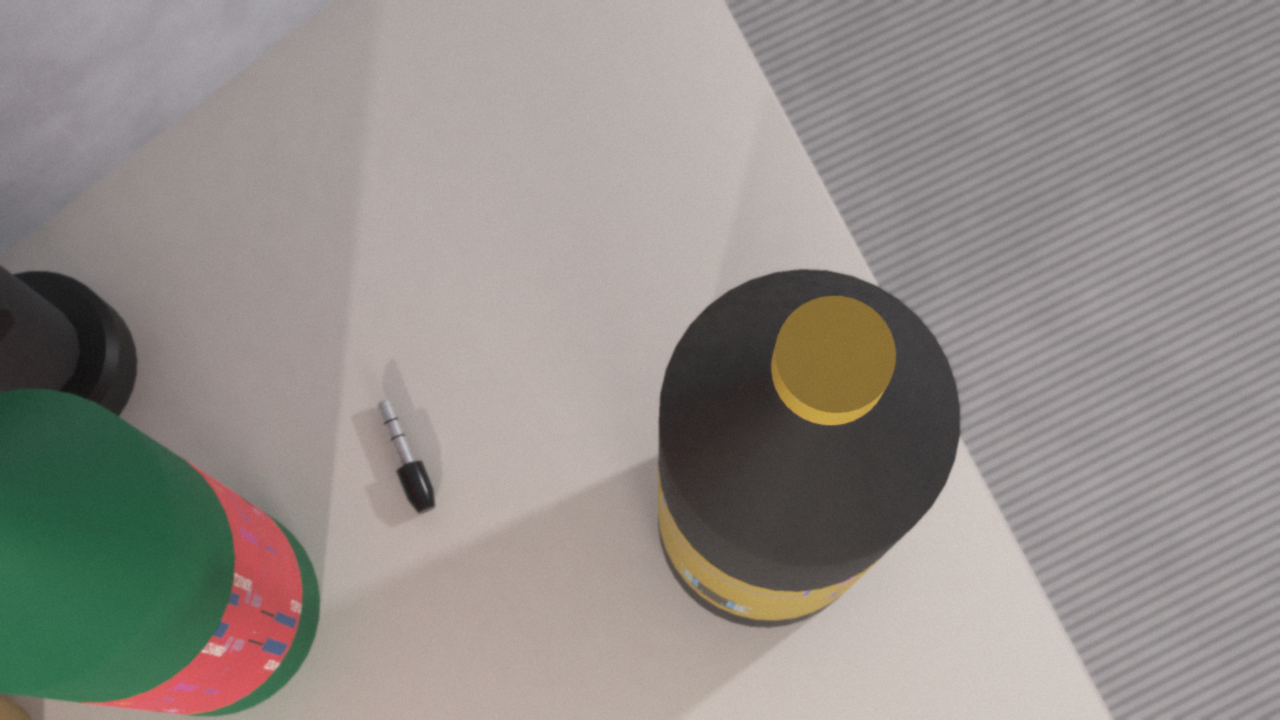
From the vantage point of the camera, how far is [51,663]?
1.652 ft

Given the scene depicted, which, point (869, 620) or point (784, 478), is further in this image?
point (869, 620)

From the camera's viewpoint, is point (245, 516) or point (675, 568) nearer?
point (245, 516)

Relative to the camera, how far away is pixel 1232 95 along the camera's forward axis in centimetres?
164.1

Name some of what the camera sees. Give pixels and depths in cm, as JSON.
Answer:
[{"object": "plug", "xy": [409, 467], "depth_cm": 74.8}]

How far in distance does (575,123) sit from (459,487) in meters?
0.168

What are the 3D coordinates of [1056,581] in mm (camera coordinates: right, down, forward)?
(356, 189, 1546)

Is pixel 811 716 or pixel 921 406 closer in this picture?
pixel 921 406

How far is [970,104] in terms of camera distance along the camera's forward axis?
5.386 feet

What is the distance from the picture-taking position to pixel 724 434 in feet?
1.626

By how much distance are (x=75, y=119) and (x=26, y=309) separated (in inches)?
3.86

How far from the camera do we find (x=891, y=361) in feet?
1.475

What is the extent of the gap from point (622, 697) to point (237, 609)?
191 millimetres

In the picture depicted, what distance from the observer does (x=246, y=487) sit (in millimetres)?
759

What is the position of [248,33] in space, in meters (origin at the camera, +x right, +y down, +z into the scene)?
(-0.168, -0.140, 0.777)

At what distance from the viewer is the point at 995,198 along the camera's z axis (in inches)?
63.85

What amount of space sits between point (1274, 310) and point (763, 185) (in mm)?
957

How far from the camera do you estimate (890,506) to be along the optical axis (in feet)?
1.657
